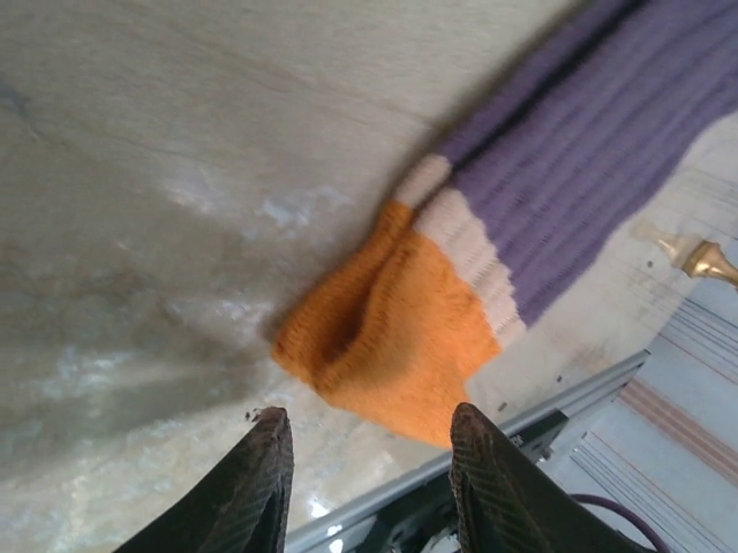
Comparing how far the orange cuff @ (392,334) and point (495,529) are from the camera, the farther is the orange cuff @ (392,334).
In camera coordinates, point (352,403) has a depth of 99 millimetres.
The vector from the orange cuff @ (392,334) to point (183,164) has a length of 54 millimetres.
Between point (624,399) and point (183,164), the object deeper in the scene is point (624,399).
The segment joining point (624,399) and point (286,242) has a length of 552 millimetres.
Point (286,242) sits 83 millimetres from the camera.
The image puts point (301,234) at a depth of 84 millimetres.
